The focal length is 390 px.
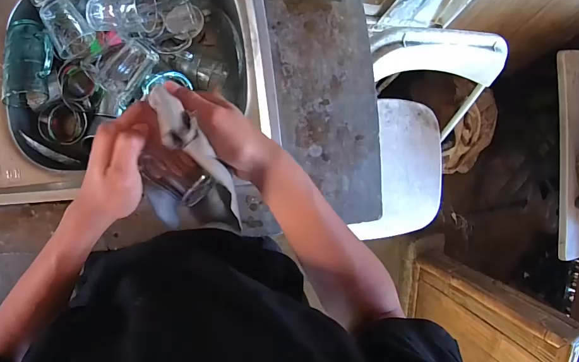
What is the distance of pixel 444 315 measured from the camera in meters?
1.25

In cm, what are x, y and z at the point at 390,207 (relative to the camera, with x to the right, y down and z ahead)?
(29.7, 7.7, 110.0)

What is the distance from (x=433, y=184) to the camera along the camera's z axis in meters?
1.11

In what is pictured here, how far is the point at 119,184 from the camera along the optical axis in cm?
31.0

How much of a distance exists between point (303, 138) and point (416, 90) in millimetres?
895

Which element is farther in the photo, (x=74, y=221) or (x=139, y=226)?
(x=139, y=226)

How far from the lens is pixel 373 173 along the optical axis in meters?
0.60

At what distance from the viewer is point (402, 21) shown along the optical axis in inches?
34.94

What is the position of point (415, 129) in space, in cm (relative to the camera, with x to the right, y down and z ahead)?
(38.1, -14.3, 110.6)

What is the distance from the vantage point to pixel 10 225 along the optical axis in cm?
47.3

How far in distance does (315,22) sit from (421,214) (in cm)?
73.1

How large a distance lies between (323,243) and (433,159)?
82.3cm

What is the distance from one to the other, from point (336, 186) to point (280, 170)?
235mm

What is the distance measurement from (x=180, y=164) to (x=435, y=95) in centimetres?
118.4

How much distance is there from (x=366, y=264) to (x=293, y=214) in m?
0.10

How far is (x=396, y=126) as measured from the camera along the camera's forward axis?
1.10 metres

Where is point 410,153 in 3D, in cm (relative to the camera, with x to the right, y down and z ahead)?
(35.8, -7.3, 109.2)

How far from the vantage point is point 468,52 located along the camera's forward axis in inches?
33.55

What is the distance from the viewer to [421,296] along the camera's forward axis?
1444 millimetres
